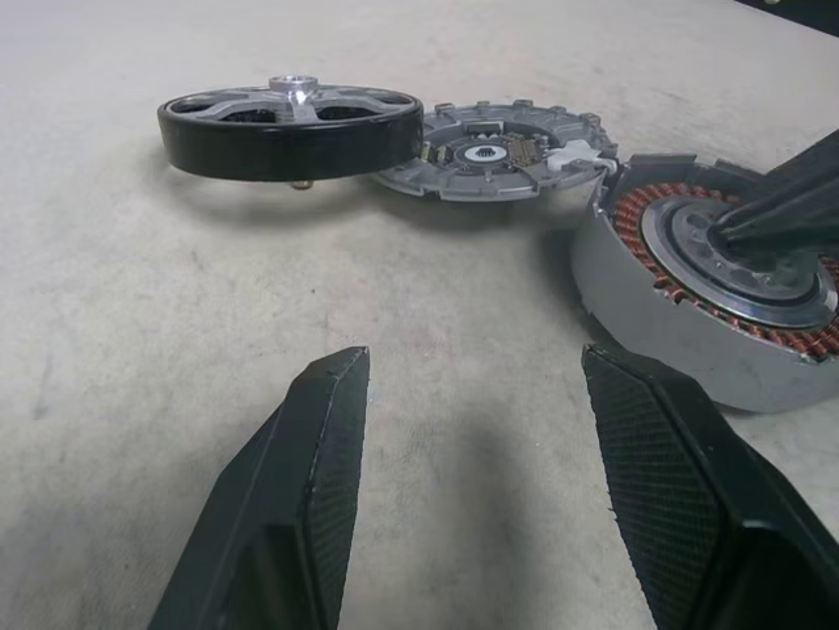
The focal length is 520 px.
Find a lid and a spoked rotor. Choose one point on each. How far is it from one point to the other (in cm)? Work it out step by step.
Lid: pixel (504, 143), depth ≈ 19.4 cm
Spoked rotor: pixel (291, 130), depth ≈ 13.9 cm
Gap across the image ≈ 6.8 cm
Depth gap = 19.4 - 13.9 = 5.5 cm
Straight-line distance = √(gap across the image² + depth gap²) = √(6.8² + 5.5²) = 8.7 cm
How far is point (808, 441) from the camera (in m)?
0.137
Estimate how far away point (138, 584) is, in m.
0.094
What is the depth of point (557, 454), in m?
0.123
